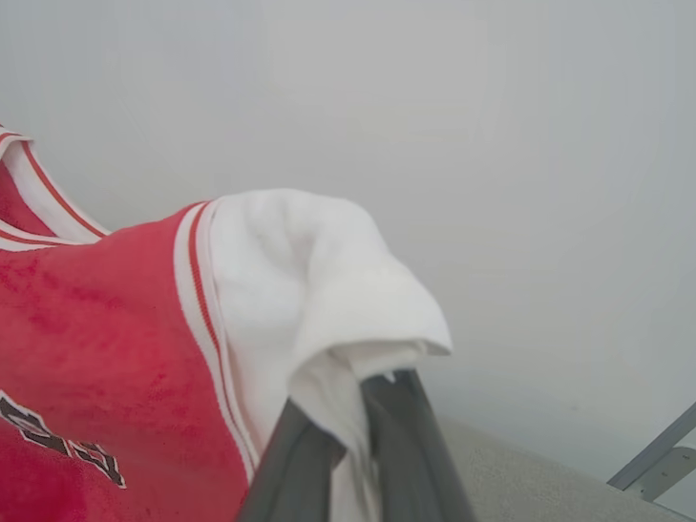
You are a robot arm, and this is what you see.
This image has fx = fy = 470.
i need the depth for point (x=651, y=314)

Approximately 49.3 cm

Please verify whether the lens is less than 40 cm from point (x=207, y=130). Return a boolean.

False

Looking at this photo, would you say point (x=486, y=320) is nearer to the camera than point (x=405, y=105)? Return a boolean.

False

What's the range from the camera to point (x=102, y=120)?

Approximately 59.0 cm

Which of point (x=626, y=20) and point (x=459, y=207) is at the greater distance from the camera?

Point (x=459, y=207)

